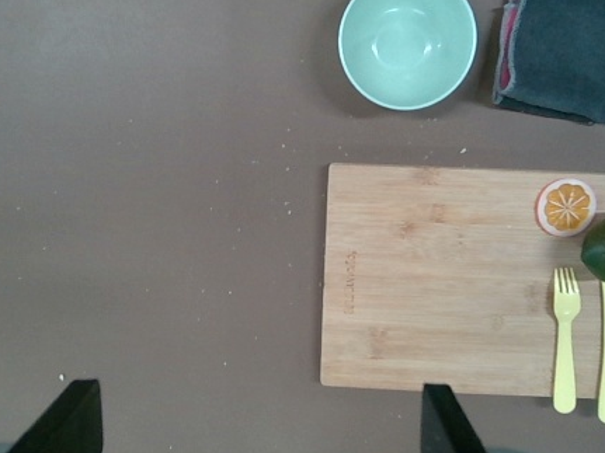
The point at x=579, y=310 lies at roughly 54.3 cm from the camera.
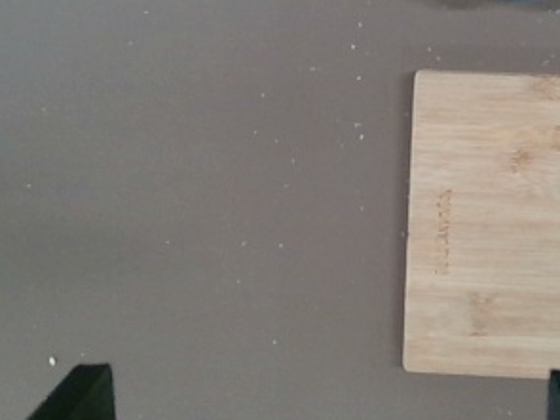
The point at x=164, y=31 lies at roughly 56.0 cm from the camera.
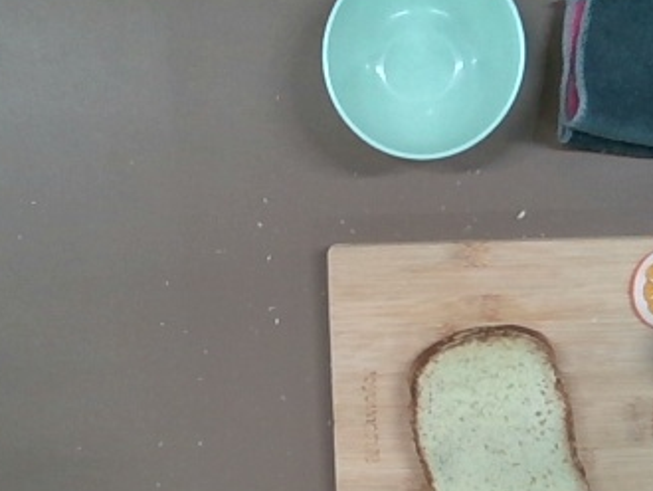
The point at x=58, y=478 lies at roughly 56.5 cm from the camera.
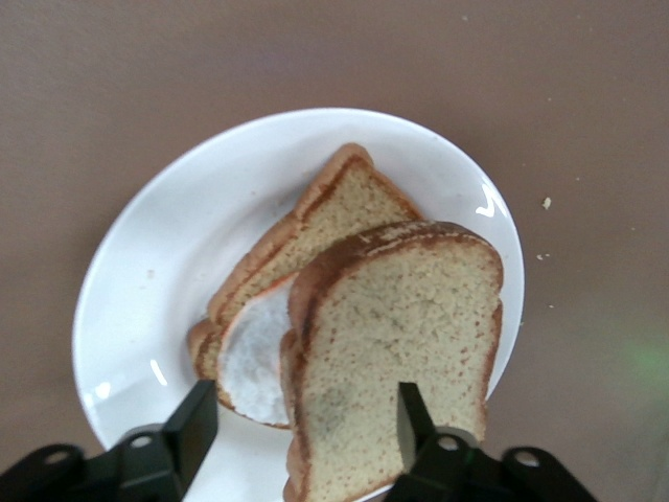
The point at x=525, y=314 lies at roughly 27.9 cm from the camera.
